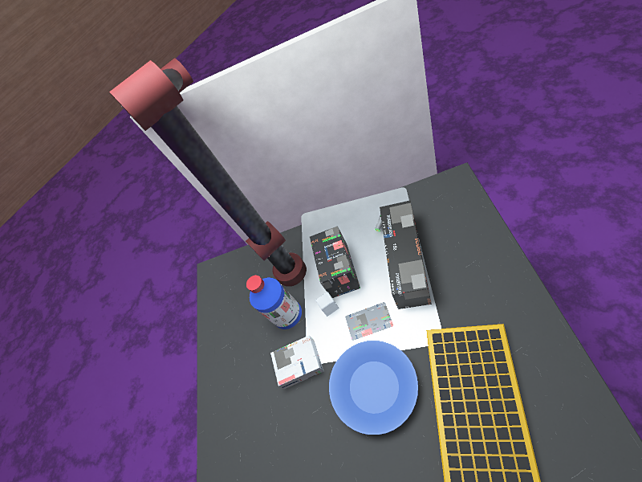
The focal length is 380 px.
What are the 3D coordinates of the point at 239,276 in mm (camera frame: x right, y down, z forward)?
(-195, 86, 915)

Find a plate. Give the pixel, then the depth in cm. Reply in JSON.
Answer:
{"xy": [373, 387], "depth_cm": 67.8}

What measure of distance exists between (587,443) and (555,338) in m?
0.153

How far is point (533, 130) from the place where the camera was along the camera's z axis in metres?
1.821

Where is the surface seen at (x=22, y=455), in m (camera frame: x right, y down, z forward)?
(-1.398, 1.006, 1.790)

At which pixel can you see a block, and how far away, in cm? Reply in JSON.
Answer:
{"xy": [327, 304], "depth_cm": 75.5}

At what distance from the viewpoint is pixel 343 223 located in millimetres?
896

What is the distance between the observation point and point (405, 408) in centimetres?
63.3

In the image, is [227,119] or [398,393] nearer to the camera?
[398,393]

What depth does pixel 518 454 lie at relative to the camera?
553 mm

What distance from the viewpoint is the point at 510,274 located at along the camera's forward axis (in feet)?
2.326

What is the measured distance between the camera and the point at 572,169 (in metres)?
1.650

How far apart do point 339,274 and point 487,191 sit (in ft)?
4.119

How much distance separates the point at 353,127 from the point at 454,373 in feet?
2.370

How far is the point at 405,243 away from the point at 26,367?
2330 millimetres

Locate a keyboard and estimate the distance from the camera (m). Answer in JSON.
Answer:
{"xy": [479, 406], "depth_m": 0.599}

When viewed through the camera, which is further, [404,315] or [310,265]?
[310,265]

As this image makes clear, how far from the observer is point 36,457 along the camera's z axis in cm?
176.1

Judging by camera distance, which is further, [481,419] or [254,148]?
[254,148]

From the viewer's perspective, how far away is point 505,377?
1.997 feet

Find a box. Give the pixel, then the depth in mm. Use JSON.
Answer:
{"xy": [296, 362], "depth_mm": 723}
